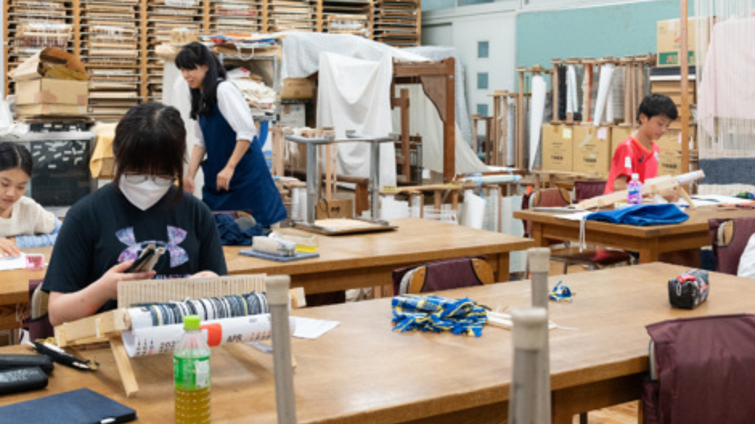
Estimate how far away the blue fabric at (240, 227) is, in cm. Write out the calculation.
Edges: (217, 229), (266, 229)
Physical size ≈ 21.0 cm
Size in the image = 266 − 217 = 49 px
Focal length ≈ 910 px
Distance = focal length × physical size ÷ size in the image = 910 × 21.0 ÷ 49 = 390.0 cm
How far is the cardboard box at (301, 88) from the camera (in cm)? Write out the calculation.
Edges: (282, 88), (316, 87)
Physical size ≈ 28.2 cm
Size in the image = √((316 − 282)² + (88 − 87)²) = 34 px
Distance = focal length × physical size ÷ size in the image = 910 × 28.2 ÷ 34 = 754.8 cm
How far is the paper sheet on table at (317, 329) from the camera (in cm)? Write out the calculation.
Edges: (289, 318), (339, 323)
Physical size ≈ 13.6 cm
Size in the image = √((339 − 289)² + (323 − 318)²) = 50 px
Distance = focal length × physical size ÷ size in the image = 910 × 13.6 ÷ 50 = 247.5 cm
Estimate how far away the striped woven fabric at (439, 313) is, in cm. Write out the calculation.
Edges: (391, 311), (487, 317)
Physical size ≈ 26.1 cm
Size in the image = √((487 − 391)² + (317 − 311)²) = 96 px
Distance = focal length × physical size ÷ size in the image = 910 × 26.1 ÷ 96 = 247.4 cm
